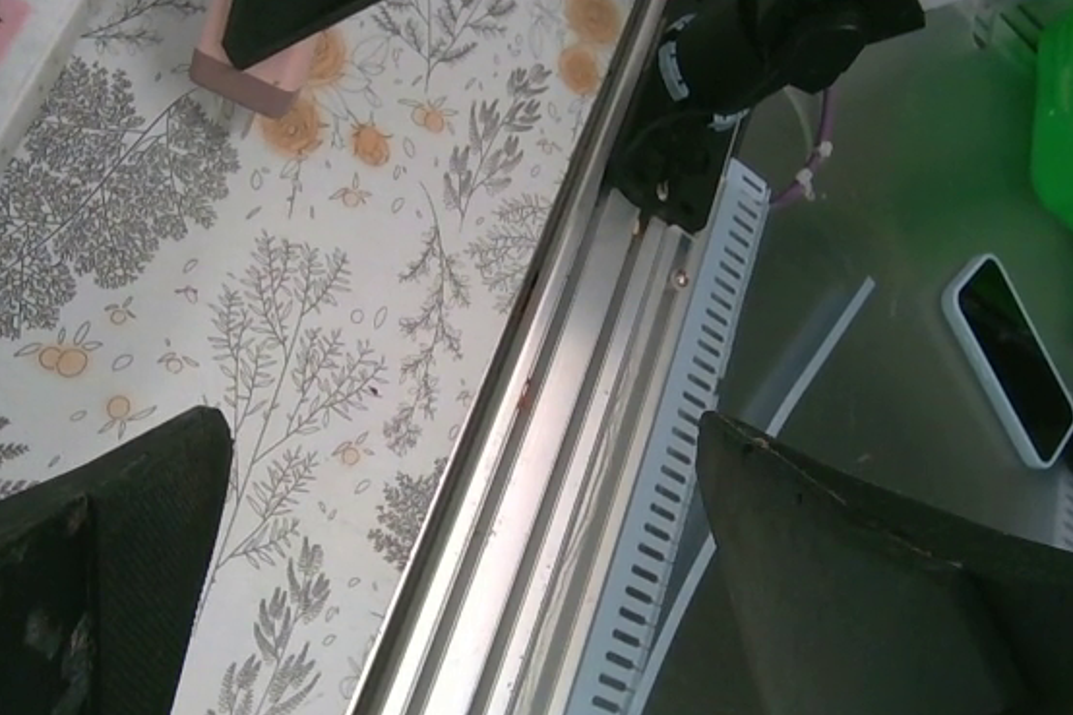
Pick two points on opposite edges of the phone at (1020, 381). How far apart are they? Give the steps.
Physical span ≈ 16.5 cm
Opposite edges: (962, 269), (1060, 456)
Apparent span = √((1060 - 962)² + (456 - 269)²) = 211 px
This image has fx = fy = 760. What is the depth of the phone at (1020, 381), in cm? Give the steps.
Distance from the camera = focal length · physical span / apparent span = 760 · 16.5 / 211 = 59.4 cm
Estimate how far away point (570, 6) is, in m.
0.437
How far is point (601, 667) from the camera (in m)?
0.370
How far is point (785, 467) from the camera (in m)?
0.110
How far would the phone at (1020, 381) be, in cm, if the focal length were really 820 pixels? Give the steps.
Distance from the camera = focal length · physical span / apparent span = 820 · 16.5 / 211 = 64.1 cm
